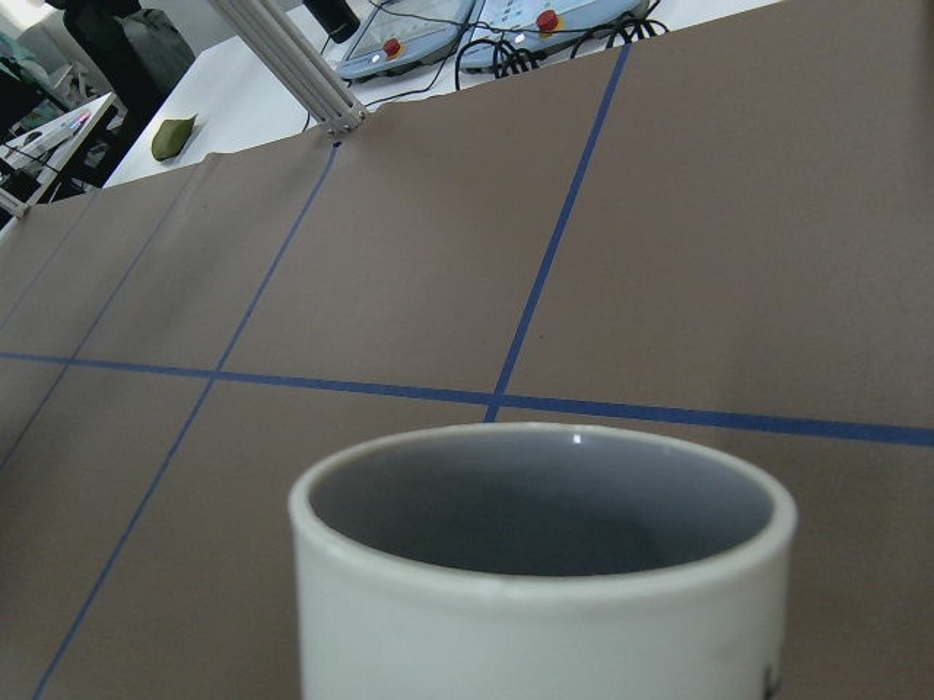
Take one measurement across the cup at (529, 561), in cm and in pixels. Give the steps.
True size ≈ 9.0 cm
Opposite edges: (295, 561), (788, 561)
Size in the image = 788 − 295 = 493 px
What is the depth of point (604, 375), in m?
0.484
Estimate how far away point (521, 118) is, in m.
0.732
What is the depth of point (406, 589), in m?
0.091
